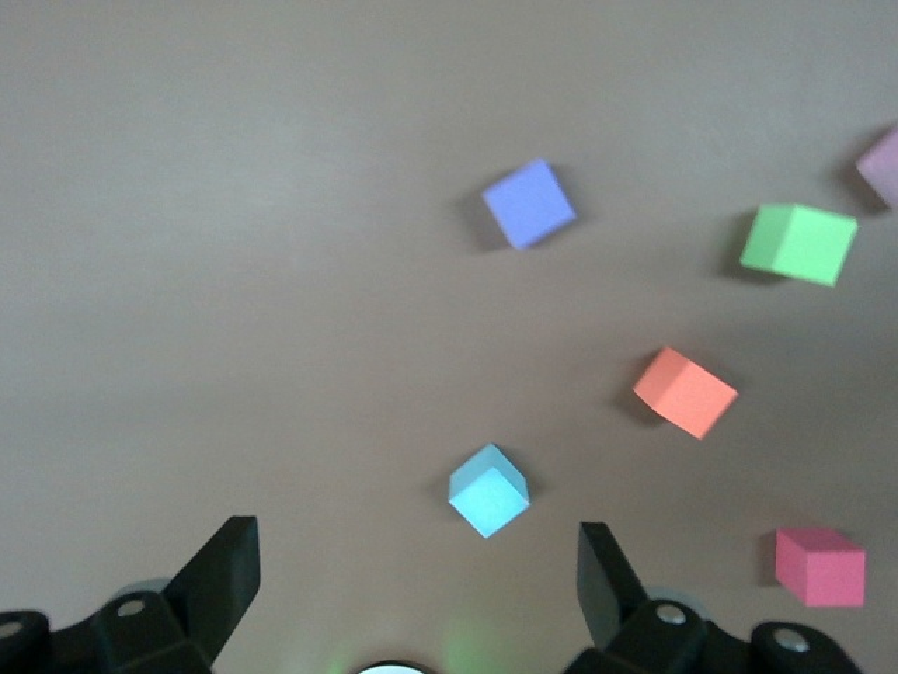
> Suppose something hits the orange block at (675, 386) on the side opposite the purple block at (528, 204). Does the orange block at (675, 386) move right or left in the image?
Left.
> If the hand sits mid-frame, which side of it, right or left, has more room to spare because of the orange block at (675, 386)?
Left.
